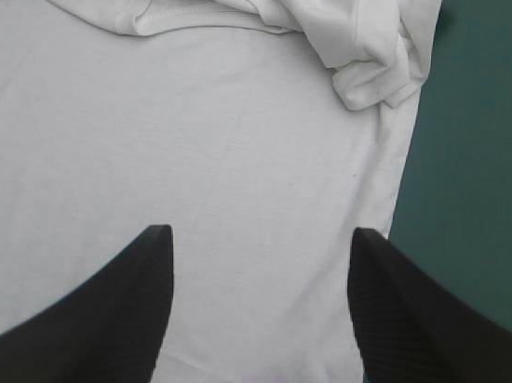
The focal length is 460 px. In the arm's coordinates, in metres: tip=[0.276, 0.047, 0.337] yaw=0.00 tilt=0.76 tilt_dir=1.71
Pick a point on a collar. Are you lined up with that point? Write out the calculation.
Collar: pixel (193, 15)
Spot straight below the gripper: (297, 305)
Error right in the picture ≈ -0.104 m
Error up in the picture ≈ 0.283 m
Picture right, in the arm's axes = (cos(yaw), sin(yaw)) = (cos(0.00), sin(0.00)) = (1.000, 0.000)
Picture up, in the arm's axes = (-sin(yaw), cos(yaw)) = (0.000, 1.000)
Move = error right × picture right + error up × picture up = -0.104 × (1.000, 0.000) + 0.283 × (0.000, 1.000) = (-0.104, 0.283) m
Goal = tip + move = (0.276, 0.047) + (-0.104, 0.283) = (0.172, 0.330) m
Length of the move = √((-0.104)² + 0.283²) = 0.302 m
Lined up (within 0.02 m)? 0.302 ≥ 0.02, so no
